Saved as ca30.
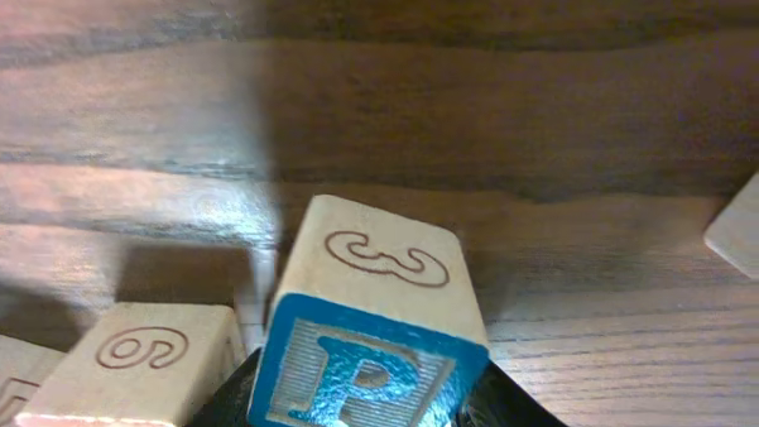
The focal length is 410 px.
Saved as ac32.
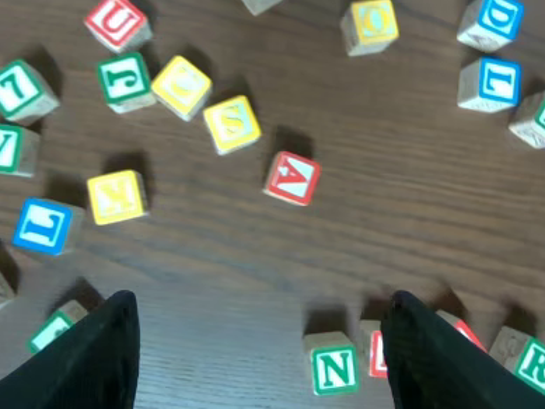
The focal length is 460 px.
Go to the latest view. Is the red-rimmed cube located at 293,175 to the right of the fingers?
yes
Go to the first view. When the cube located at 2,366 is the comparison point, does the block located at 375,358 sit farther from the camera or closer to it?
closer
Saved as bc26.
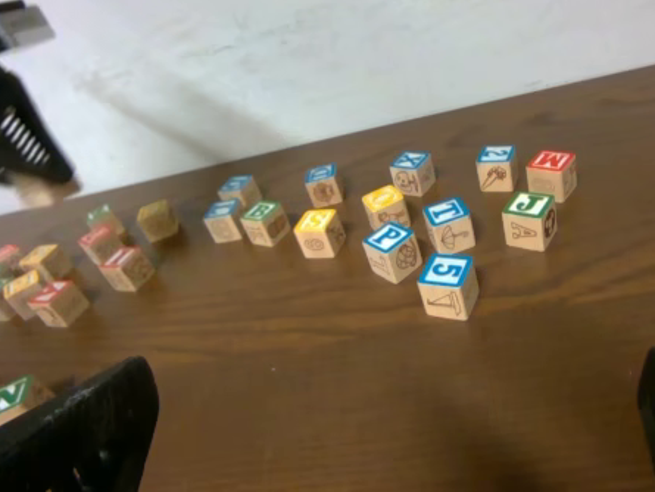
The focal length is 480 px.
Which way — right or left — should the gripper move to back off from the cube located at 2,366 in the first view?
right
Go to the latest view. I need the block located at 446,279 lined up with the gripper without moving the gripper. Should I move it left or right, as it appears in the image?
left
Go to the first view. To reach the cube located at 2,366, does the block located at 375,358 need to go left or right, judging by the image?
left
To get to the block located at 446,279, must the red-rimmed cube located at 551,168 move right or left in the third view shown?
left
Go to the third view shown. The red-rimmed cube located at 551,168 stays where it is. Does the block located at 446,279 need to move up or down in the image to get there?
up
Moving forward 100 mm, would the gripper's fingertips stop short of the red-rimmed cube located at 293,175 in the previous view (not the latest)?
yes
